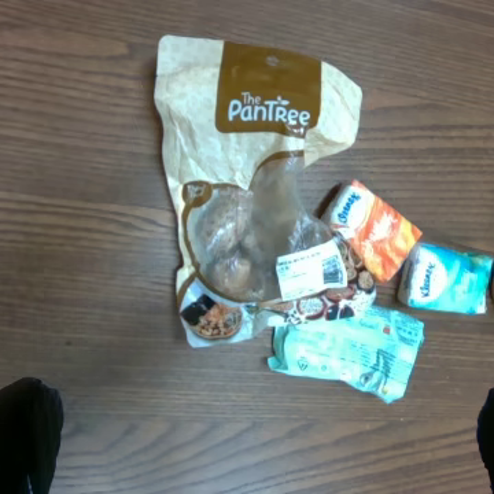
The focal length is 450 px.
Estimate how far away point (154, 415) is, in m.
0.336
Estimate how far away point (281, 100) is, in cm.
28.8
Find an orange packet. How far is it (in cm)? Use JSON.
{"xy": [380, 235], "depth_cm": 35.1}
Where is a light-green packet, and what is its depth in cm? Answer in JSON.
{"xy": [356, 350], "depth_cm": 34.9}
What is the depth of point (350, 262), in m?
0.323
